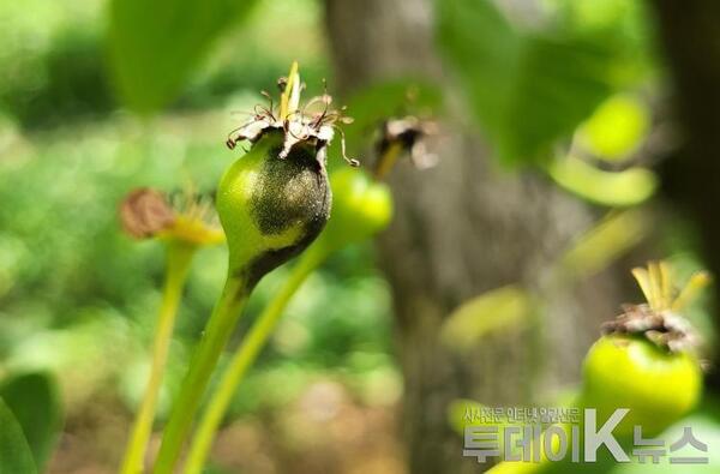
depth of the brown dried bud at (145, 213) = 0.169 m
the dried sepal on fruit at (294, 120) depth (from camera) = 0.139 m
estimated 3D distance, the dried sepal on fruit at (294, 120) to the small green bud at (355, 209) = 0.034 m
